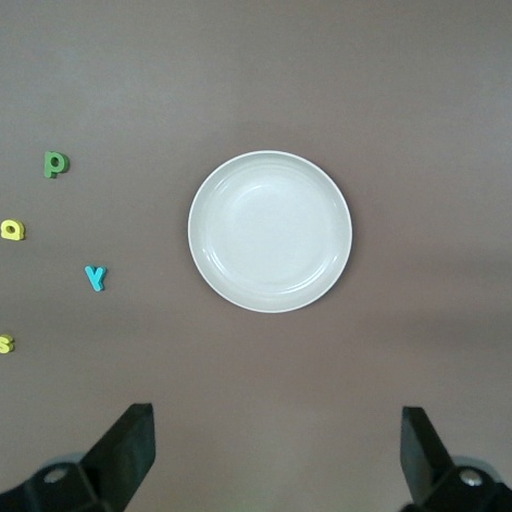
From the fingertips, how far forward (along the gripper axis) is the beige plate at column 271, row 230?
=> 37.5 centimeters.
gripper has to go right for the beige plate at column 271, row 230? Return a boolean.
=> False
